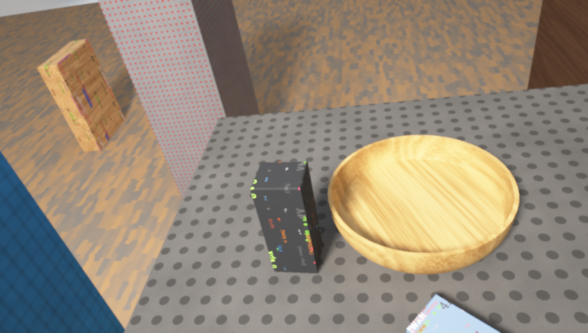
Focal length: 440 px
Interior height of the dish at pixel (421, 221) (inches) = 0.8
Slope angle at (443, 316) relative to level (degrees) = 0
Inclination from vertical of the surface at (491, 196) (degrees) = 90
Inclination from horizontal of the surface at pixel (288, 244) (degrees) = 90
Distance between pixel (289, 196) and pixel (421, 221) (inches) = 4.2
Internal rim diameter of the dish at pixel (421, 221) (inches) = 4.7
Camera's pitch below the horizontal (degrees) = 37
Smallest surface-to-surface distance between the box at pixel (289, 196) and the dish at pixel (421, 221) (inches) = 0.4
